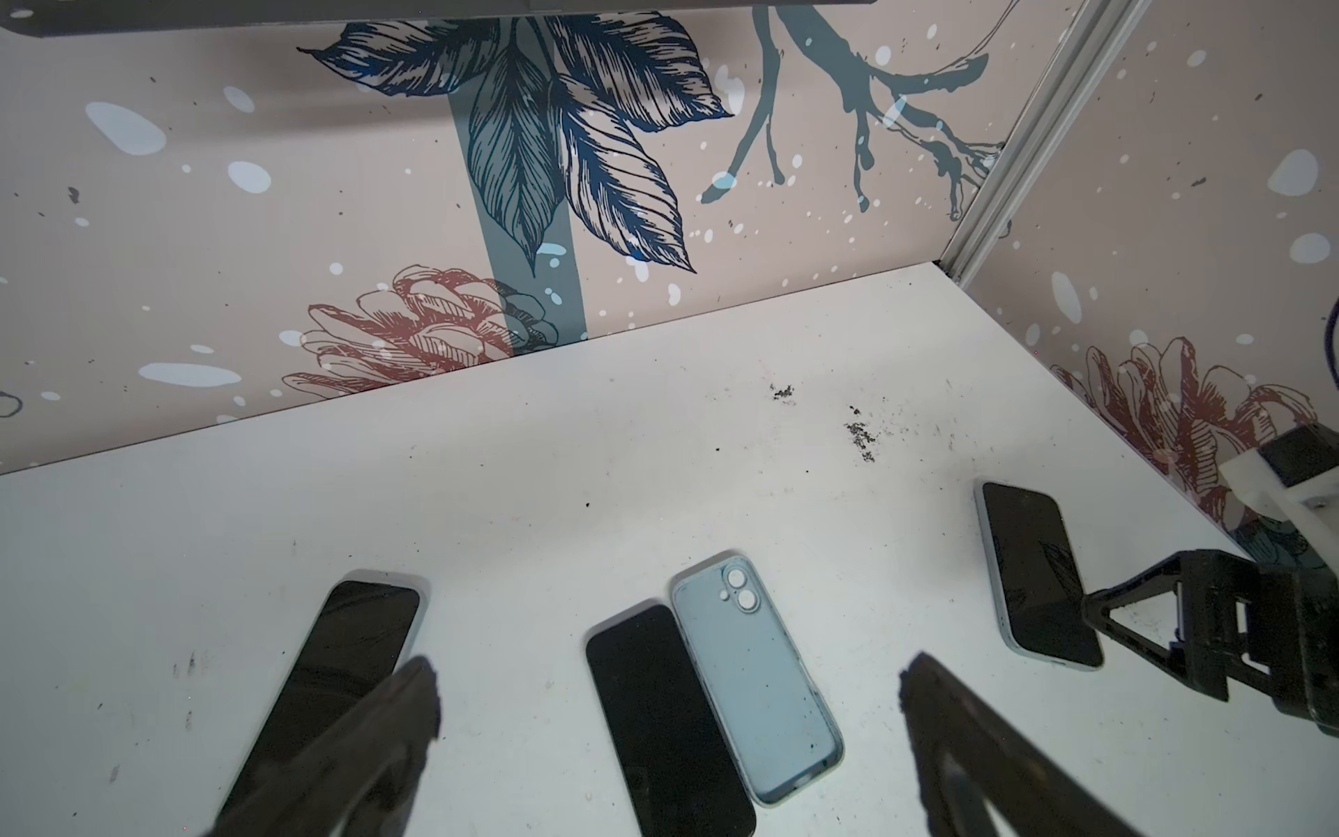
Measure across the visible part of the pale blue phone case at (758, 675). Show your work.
True span ≈ 7.5 cm
Opposite edges: (710, 700), (798, 655)
Span in the image = √((798 - 710)² + (700 - 655)²) = 99 px
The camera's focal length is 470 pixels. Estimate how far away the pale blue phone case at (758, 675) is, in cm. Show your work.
Distance = focal length · true span / span in the image = 470 · 7.5 / 99 = 35.6 cm
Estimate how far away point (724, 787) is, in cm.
31.2
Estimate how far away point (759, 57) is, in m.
0.428
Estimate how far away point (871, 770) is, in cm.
32.8
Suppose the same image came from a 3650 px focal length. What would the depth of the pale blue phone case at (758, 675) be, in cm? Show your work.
Distance = focal length · true span / span in the image = 3650 · 7.5 / 99 = 276.5 cm
